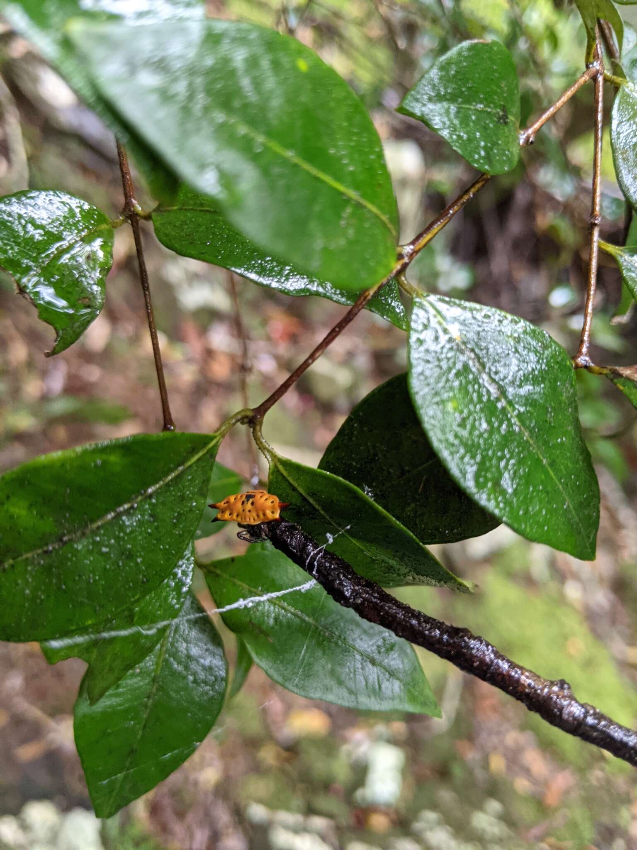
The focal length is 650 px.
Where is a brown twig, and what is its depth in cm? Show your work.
Position in the image: (417, 248)
Edges: (251, 421), (595, 64)
Size in the image = √((595 − 251)² + (421 − 64)²) = 496 px
Physical size ≈ 5.5 cm
Depth = focal length × physical size / size in the image = 650 × 5.5 / 496 = 7.2 cm
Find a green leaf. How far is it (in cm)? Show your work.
Position in the image: (256, 137)
Edges: (78, 22), (394, 249)
Size in the image = √((394 − 78)² + (249 − 22)²) = 389 px
Physical size ≈ 3.0 cm
Depth = focal length × physical size / size in the image = 650 × 3.0 / 389 = 5.0 cm
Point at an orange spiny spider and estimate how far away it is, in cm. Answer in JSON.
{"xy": [249, 507], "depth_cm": 7.7}
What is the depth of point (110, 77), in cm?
4.5
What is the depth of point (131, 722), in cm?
8.1
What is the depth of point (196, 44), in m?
0.05
